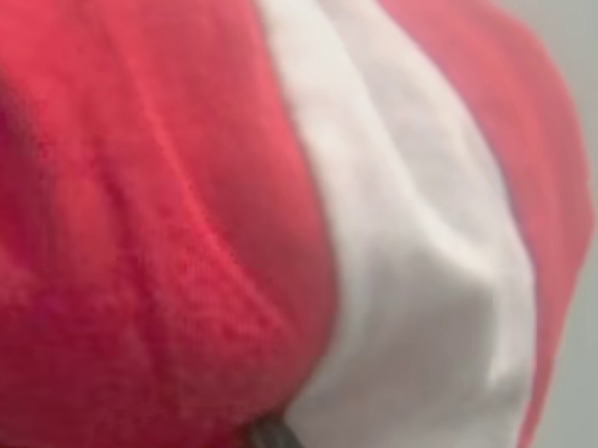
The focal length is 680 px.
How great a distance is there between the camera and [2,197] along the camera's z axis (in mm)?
83

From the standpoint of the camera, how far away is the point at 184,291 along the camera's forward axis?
8.6cm

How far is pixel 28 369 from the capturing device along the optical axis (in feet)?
0.27

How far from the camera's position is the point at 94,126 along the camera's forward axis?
86 mm

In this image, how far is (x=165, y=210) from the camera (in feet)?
0.29

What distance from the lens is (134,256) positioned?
85mm
